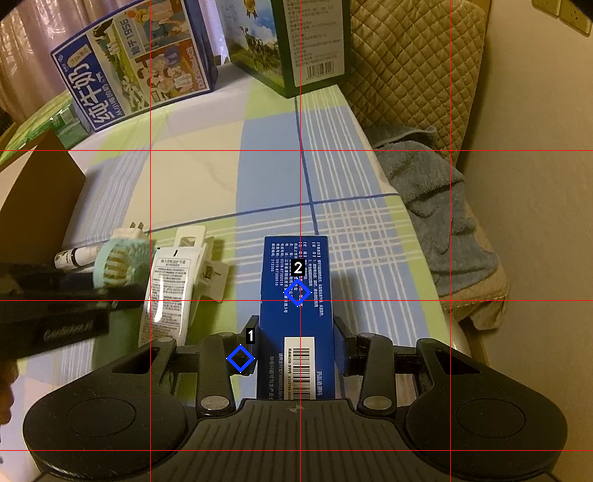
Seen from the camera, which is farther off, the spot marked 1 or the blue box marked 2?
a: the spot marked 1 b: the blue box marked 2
b: the blue box marked 2
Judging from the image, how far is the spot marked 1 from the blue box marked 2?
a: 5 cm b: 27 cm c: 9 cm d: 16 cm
a: 5 cm
